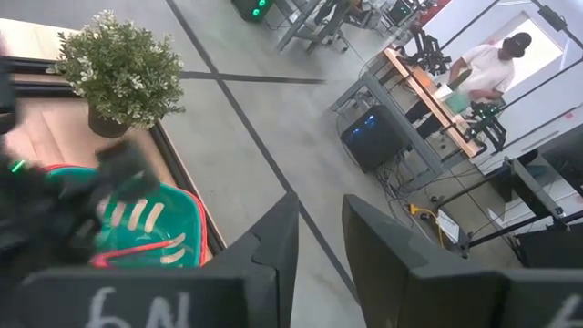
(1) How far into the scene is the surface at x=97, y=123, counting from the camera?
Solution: 0.53 metres
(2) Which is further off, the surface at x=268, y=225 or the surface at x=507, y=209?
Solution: the surface at x=507, y=209
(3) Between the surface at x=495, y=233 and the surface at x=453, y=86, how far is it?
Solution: 1.66 metres
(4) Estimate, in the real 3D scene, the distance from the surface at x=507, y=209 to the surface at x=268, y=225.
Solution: 4.45 metres
